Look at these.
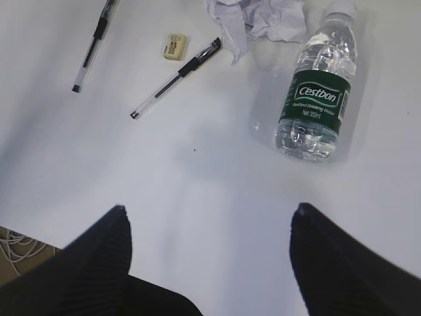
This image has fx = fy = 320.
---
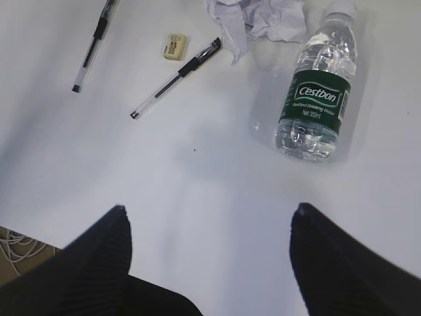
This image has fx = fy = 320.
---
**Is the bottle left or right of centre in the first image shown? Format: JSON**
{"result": "right"}

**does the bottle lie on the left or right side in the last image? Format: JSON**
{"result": "right"}

